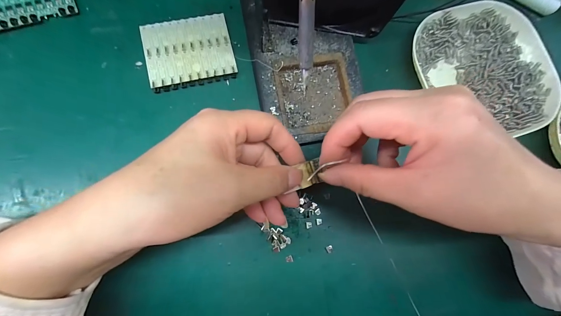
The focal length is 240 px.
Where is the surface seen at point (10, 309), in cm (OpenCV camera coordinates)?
(-13.1, 7.3, 11.7)

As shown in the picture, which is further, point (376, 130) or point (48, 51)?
point (48, 51)

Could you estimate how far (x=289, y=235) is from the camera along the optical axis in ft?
0.704

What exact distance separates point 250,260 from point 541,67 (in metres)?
0.351

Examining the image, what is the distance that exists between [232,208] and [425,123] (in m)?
0.107

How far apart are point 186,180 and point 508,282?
0.273 meters

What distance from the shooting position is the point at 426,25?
24.6cm

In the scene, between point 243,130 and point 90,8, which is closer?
point 243,130

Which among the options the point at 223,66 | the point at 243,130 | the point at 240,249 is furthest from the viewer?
the point at 223,66

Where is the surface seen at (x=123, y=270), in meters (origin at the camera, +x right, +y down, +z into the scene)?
(-0.118, 0.084, 0.181)

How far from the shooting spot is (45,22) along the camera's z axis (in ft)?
0.746

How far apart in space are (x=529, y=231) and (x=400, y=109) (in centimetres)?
9.3

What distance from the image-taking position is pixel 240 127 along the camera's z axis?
0.152 m

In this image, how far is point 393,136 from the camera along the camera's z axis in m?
0.126

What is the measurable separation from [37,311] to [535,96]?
435 mm

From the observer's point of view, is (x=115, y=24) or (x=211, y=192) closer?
(x=211, y=192)

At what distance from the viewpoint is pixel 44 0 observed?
0.736ft

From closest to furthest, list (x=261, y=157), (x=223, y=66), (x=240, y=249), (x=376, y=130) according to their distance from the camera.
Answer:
(x=376, y=130), (x=261, y=157), (x=240, y=249), (x=223, y=66)

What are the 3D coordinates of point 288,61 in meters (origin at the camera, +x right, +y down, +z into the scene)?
(0.008, -0.092, 0.229)

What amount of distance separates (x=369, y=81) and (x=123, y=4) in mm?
258

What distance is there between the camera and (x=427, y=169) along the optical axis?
4.94 inches

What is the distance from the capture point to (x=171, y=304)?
19.4cm

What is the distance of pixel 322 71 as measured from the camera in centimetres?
24.2
